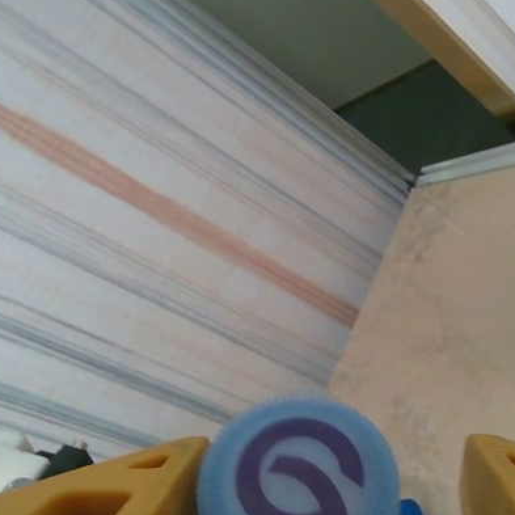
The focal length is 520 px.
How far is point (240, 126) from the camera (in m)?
0.771
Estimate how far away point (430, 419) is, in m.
0.579
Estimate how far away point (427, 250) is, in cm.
73.9
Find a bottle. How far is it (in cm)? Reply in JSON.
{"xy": [299, 478], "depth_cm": 7.7}
